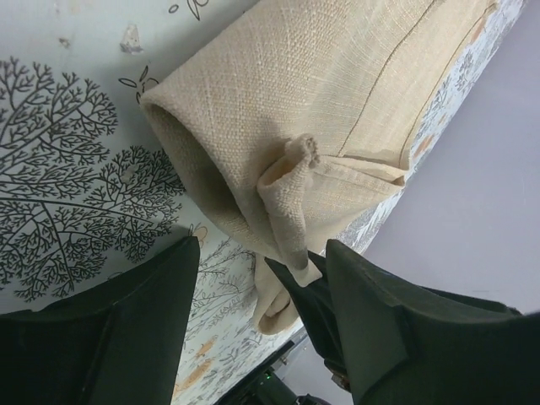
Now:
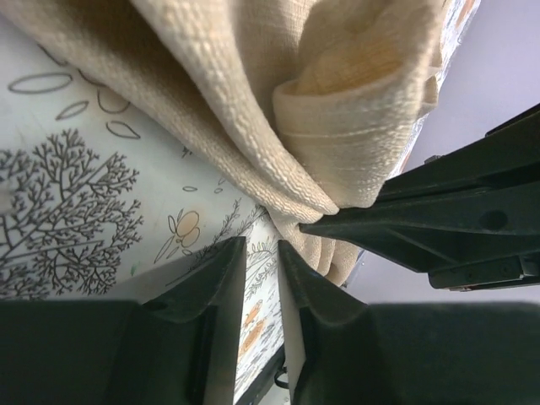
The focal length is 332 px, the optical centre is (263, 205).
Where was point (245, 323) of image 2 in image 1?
[198, 354]
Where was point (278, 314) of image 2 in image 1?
[223, 361]
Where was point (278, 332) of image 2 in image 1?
[218, 383]
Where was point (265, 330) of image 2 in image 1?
[208, 373]
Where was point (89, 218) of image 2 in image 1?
[154, 204]
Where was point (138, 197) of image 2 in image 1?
[182, 202]
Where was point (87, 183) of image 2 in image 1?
[164, 181]
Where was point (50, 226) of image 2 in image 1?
[136, 200]
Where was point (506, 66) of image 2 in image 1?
[449, 198]
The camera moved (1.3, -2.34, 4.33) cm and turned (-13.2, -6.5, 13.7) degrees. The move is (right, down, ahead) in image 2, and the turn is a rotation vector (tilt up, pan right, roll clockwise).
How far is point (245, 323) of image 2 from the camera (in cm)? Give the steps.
Match in image 1: (198, 354)
Lens distortion: small
Without the rotation = (198, 354) rotated by (13.2, 6.5, -13.7) degrees = (265, 275)
Disparity in y = 275 − 323 = -48 px
Pixels from centre = 275 − 205 = 70 px
Depth = (focal length × move down − pixels from centre × move ahead) ÷ disparity = (332 × (-2.34) − 70 × 4.33) ÷ (-48) = (-776.88 − 303.1) ÷ (-48) = -1079.98 ÷ (-48) = 22.5 cm
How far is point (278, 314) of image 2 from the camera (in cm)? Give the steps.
Match in image 1: (223, 361)
Lens distortion: small
Without the rotation = (223, 361) rotated by (13.2, 6.5, -13.7) degrees = (289, 276)
Disparity in y = 276 − 314 = -38 px
Pixels from centre = 276 − 205 = 71 px
Depth = (focal length × move down − pixels from centre × move ahead) ÷ disparity = (332 × (-2.34) − 71 × 4.33) ÷ (-38) = (-776.88 − 307.43) ÷ (-38) = -1084.31 ÷ (-38) = 28.5 cm
